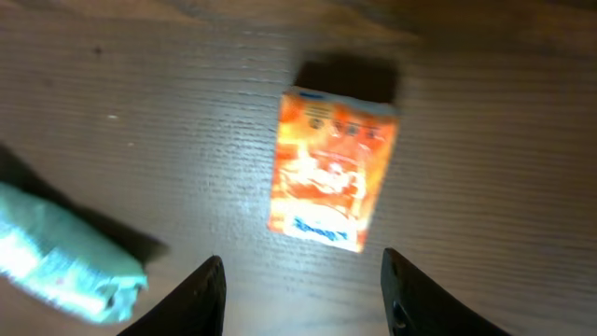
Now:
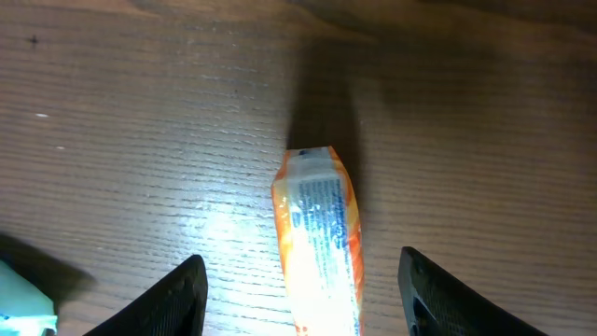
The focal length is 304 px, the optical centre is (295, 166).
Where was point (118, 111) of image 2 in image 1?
[176, 112]
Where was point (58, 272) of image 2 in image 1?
[140, 240]
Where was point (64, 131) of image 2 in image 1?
[132, 130]
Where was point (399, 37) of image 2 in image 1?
[450, 35]
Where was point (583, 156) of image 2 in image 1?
out of view
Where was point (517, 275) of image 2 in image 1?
[545, 255]
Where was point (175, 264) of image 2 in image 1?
[234, 237]
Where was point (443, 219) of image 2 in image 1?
[478, 207]
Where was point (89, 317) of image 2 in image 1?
[167, 275]
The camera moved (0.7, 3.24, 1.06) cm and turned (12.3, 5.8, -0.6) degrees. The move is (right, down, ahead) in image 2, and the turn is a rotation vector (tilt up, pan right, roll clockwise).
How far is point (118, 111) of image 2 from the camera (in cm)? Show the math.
Match in image 1: (176, 112)
Lens distortion: small
Corrected for the turn = (176, 112) rotated by (-12.3, -5.8, 0.6) degrees = (141, 175)
Shift in y = 175 − 111 = 64 px
Pixels from centre = 175 − 166 = 9 px
Depth = (focal length × move down − pixels from centre × move ahead) ÷ shift = (304 × 3.24 − 9 × 1.06) ÷ 64 = (984.96 − 9.54) ÷ 64 = 975.42 ÷ 64 = 15.2 cm
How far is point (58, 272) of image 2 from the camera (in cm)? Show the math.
Match in image 1: (140, 240)
Lens distortion: small
Corrected for the turn = (140, 240) rotated by (-12.3, -5.8, 0.6) degrees = (82, 320)
Shift in y = 320 − 272 = 48 px
Pixels from centre = 320 − 166 = 154 px
Depth = (focal length × move down − pixels from centre × move ahead) ÷ shift = (304 × 3.24 − 154 × 1.06) ÷ 48 = (984.96 − 163.24) ÷ 48 = 821.72 ÷ 48 = 17.1 cm
